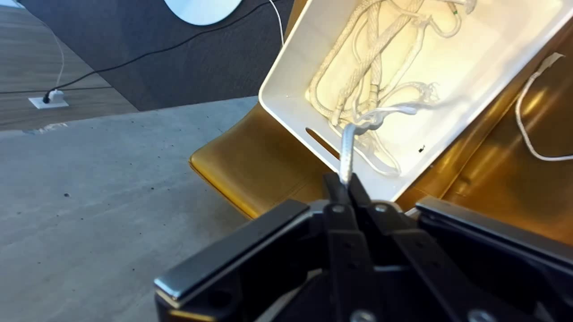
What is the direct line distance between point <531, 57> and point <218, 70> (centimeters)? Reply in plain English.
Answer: Approximately 142.1 cm.
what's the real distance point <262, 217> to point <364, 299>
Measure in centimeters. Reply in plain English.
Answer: Approximately 5.5 cm.
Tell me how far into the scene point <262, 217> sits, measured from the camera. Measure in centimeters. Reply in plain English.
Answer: 12.0 cm.
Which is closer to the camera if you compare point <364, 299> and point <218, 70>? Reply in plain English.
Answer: Point <364, 299> is nearer the lens.
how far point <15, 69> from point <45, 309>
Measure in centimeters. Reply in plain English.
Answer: Estimated: 175.0 cm.
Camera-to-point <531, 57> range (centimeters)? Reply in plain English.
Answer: It's 37.9 cm away.
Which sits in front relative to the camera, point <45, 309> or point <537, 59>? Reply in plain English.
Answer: That's point <45, 309>.
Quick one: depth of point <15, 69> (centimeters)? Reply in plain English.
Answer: Roughly 164.3 cm.
